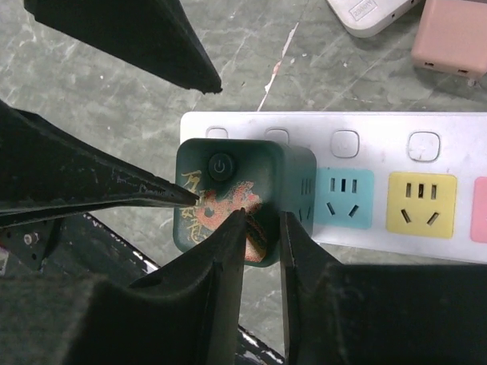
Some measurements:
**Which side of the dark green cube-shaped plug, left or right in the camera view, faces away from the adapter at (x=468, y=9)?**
Left.

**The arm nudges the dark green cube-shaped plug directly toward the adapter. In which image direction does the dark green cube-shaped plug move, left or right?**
Right.

